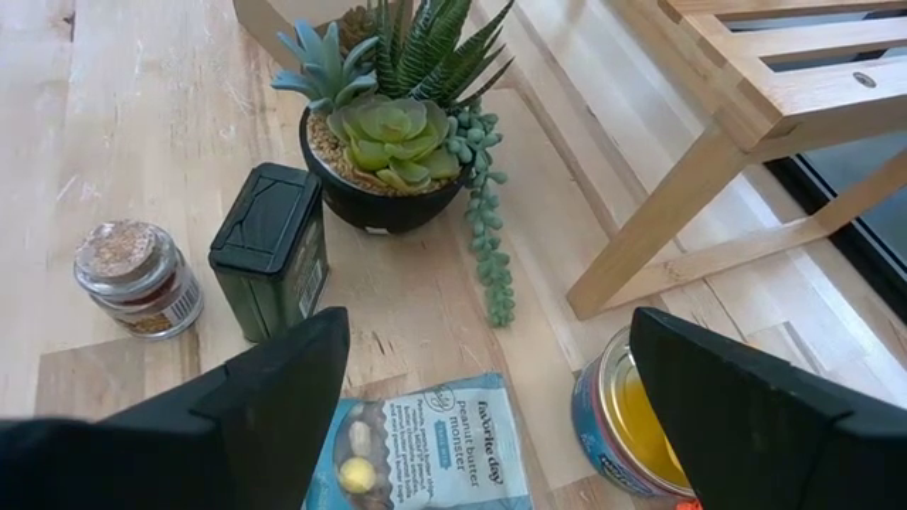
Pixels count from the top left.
(1) If you swept your gaze across the photo from one side edge to the other, which edge, left or right, should you start from to reach the dark green tin near (269, 248) as late as possible?
Solution: right
(2) Pushing the dark green tin near (269, 248) leftward: does that bring it nearer the image centre?
Solution: no
